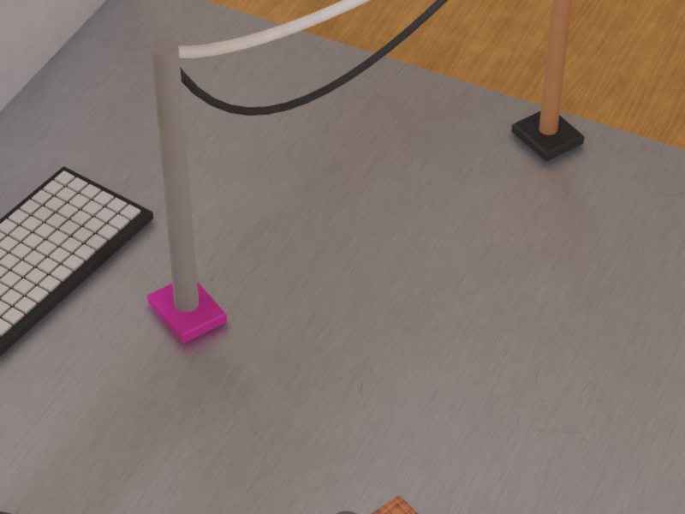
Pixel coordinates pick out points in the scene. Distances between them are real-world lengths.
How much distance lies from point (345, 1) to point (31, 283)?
45.9cm

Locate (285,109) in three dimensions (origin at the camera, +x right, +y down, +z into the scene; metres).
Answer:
(-0.056, -0.147, 1.809)

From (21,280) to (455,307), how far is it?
1.509 ft

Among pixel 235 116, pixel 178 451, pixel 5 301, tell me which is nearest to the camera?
pixel 178 451

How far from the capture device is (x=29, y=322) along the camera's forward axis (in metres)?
1.89

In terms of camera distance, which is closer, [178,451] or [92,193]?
[178,451]

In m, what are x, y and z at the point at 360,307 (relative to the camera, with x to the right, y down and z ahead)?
(0.019, 0.054, 1.926)

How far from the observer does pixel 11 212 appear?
2.01 m

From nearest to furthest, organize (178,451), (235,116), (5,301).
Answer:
1. (178,451)
2. (5,301)
3. (235,116)

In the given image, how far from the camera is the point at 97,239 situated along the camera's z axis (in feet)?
6.47

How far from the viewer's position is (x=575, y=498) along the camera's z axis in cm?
175.0

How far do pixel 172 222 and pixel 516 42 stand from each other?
5.362ft

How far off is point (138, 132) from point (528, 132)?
0.45 meters

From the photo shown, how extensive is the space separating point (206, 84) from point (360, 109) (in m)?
0.19

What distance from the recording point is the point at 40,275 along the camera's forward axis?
193.5 centimetres

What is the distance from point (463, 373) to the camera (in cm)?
186.2

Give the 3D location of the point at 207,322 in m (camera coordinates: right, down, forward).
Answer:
(-0.140, 0.068, 1.891)

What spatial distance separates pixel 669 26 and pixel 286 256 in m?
1.59

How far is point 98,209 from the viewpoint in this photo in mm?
2006

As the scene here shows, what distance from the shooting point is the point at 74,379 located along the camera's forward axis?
1855 millimetres

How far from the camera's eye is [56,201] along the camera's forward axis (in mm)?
2014

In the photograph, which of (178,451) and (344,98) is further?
(344,98)

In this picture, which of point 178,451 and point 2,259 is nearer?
point 178,451
